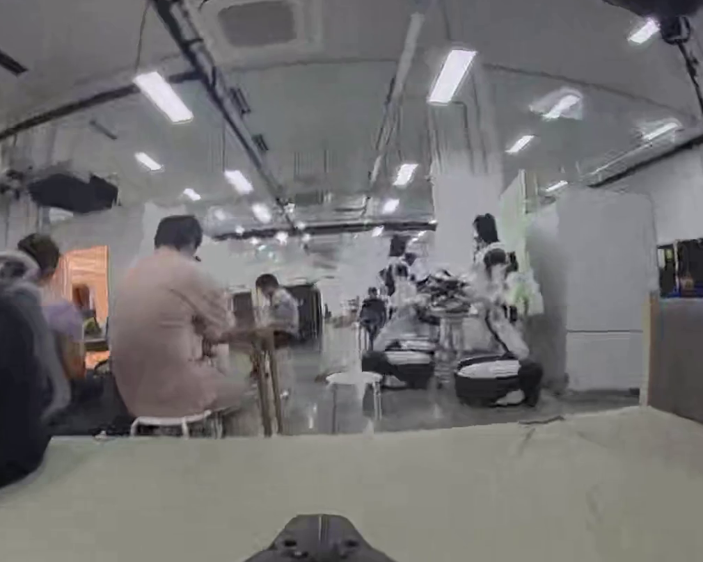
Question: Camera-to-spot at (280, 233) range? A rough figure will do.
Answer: In camera coordinates, the spot at (280, 233) has a depth of 8.3 m.

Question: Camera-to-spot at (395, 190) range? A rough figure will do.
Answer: In camera coordinates, the spot at (395, 190) has a depth of 8.3 m.

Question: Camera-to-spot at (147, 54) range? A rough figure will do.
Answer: In camera coordinates, the spot at (147, 54) has a depth of 4.6 m.

